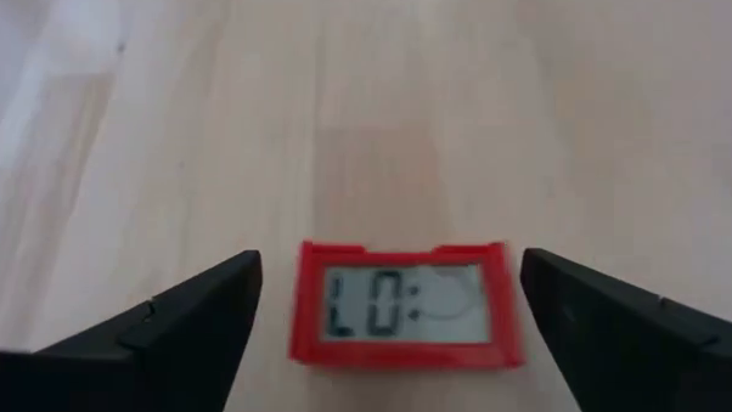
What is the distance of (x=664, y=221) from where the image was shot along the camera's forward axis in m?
0.14

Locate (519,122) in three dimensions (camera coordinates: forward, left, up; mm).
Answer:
(155, -60, 33)

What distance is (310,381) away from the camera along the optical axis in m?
0.12

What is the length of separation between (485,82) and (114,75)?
0.17 m

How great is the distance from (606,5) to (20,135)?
269mm

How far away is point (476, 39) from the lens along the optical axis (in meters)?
0.18

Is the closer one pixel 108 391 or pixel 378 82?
pixel 108 391

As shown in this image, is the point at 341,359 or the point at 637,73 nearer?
the point at 341,359

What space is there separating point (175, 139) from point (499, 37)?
0.15m

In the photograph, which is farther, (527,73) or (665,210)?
(527,73)

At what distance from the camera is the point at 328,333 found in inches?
4.55

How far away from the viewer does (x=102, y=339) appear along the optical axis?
6.0cm

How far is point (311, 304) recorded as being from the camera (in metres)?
0.12

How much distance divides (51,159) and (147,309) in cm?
13.4

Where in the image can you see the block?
(401,305)

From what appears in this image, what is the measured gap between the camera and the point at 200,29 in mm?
189

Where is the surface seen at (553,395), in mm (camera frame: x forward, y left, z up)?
(114, -54, -54)

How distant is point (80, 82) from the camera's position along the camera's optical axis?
7.04 inches
